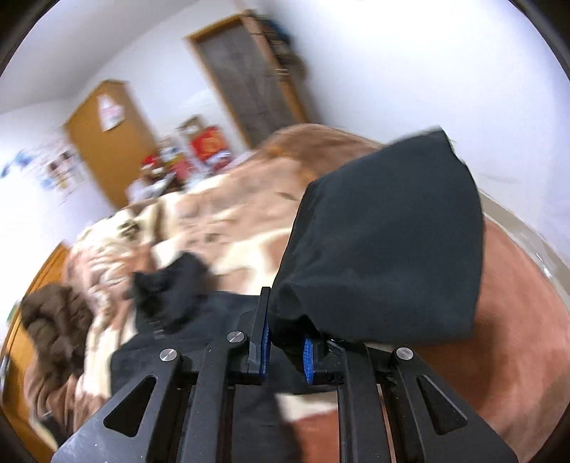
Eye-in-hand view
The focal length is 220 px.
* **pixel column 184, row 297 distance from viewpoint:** 43.4 cm
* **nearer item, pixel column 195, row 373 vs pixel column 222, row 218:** Pixel column 195, row 373
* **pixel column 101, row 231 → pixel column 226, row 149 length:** 204.9 cm
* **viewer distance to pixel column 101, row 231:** 73.6 cm
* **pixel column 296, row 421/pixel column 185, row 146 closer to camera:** Pixel column 296, row 421
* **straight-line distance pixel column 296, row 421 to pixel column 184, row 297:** 33.6 cm
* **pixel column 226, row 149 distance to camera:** 247.9 cm
